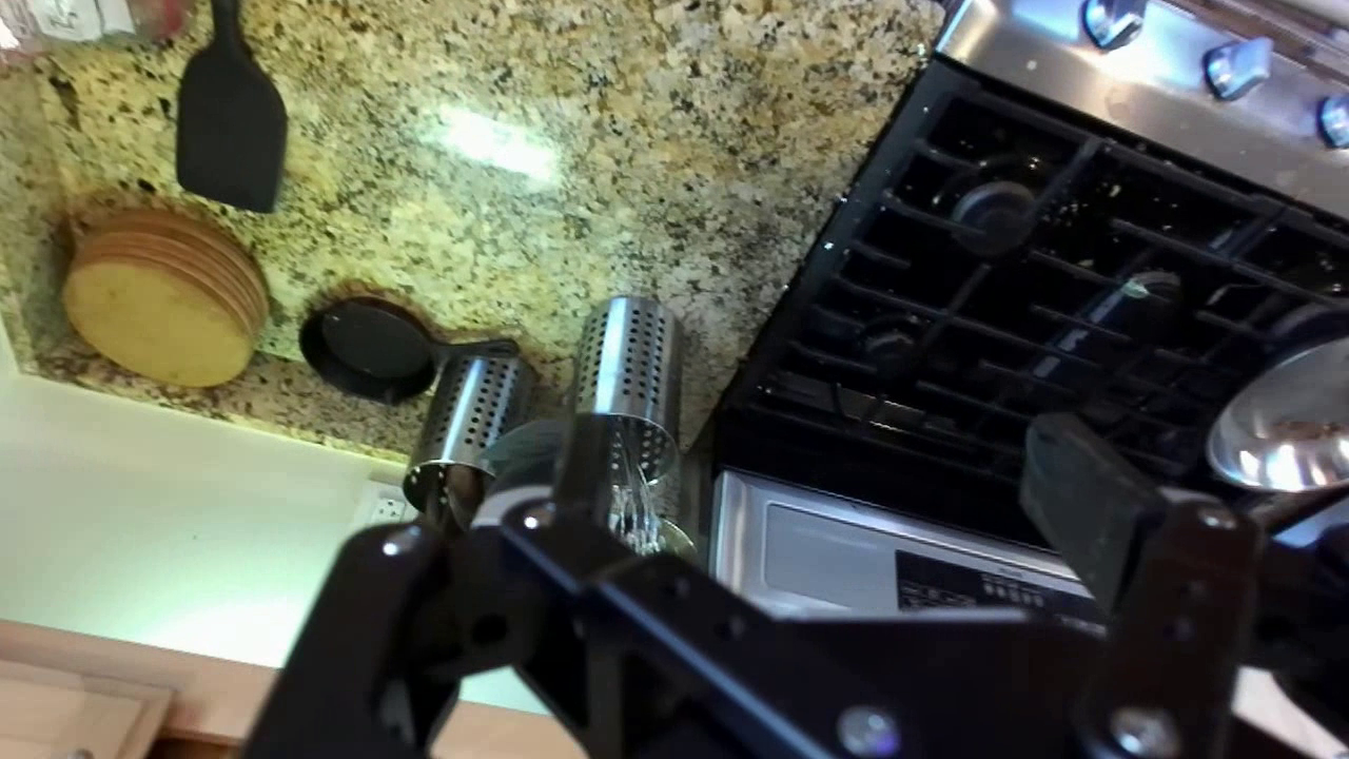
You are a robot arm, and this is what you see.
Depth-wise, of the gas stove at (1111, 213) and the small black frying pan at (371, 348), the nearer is the gas stove.
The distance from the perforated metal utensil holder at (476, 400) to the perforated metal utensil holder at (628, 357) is 199 millimeters.
